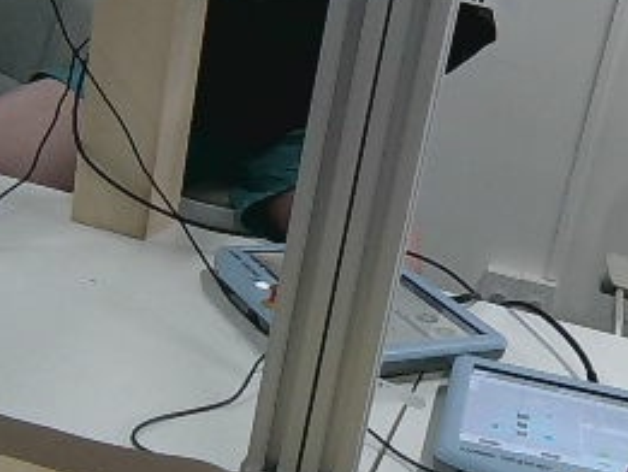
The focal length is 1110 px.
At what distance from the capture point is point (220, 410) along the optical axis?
98.4 centimetres

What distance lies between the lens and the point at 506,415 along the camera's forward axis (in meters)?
0.991

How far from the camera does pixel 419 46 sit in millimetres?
561

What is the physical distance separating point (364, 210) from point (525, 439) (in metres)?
0.442

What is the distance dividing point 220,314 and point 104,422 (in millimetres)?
263

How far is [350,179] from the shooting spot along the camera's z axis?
1.930 feet

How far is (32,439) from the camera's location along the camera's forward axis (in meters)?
0.697

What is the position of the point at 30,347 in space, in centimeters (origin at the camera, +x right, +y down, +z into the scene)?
(-25.0, 10.1, 104.2)

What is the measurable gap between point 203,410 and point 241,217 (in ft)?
2.132

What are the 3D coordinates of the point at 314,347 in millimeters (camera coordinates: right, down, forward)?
(0, 62, 618)

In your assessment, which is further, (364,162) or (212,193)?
(212,193)

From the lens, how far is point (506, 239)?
101.07 inches

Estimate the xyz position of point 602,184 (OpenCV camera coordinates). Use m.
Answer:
(0.654, -0.119, 2.475)

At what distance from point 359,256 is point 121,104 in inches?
30.35

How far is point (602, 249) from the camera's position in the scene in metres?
2.516

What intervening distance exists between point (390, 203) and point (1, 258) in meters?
0.735

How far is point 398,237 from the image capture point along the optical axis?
0.591 metres

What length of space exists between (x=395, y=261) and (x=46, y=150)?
1027mm

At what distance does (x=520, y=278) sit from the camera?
2573mm
